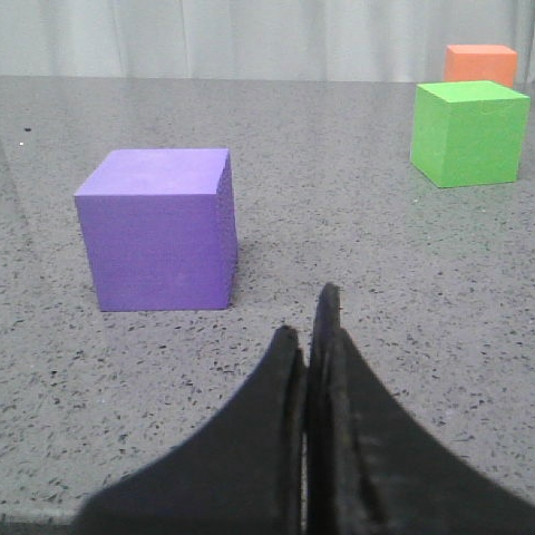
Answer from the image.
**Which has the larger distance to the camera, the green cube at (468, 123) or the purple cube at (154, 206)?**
My answer is the green cube.

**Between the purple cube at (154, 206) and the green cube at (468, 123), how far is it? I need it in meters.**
It's about 0.233 m.

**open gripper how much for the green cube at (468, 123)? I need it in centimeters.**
The green cube at (468, 123): about 8.1 cm.

